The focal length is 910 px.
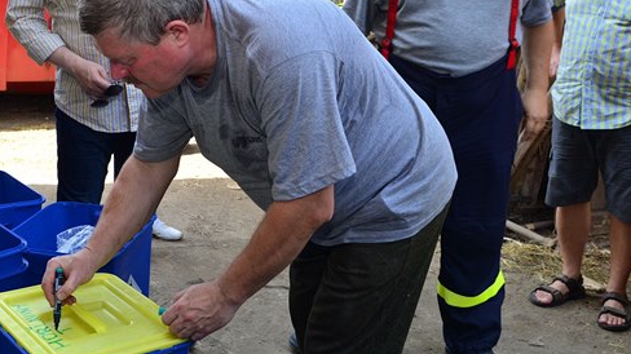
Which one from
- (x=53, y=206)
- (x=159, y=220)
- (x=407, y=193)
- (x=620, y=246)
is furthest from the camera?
(x=159, y=220)

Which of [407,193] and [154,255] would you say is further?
[154,255]

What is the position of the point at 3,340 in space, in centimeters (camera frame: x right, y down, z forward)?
(-81, 43, 234)

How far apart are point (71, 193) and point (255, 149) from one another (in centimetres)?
172

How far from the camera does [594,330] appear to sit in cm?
434

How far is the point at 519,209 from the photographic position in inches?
235

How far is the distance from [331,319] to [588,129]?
2335 millimetres

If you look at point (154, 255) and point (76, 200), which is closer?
point (76, 200)

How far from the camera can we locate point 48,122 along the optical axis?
7.90 meters

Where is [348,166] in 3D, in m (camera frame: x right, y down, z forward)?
(0.07, -0.02, 2.02)

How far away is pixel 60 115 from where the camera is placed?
3.70 m

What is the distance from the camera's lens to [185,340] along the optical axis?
2320 millimetres

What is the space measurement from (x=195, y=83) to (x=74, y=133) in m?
1.64

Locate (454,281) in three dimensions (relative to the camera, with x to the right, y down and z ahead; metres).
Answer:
(0.55, 0.41, 3.59)

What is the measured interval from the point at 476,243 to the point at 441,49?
0.77 metres

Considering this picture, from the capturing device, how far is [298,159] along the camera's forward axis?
2003 mm

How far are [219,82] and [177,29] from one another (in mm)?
193

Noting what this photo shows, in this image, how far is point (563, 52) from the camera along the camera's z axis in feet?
14.4

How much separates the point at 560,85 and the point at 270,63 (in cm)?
272

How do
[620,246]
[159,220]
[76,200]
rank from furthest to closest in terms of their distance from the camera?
[159,220] > [620,246] > [76,200]

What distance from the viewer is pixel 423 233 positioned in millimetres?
2404

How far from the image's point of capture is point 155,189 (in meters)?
2.53

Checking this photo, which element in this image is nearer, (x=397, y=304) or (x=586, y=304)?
(x=397, y=304)
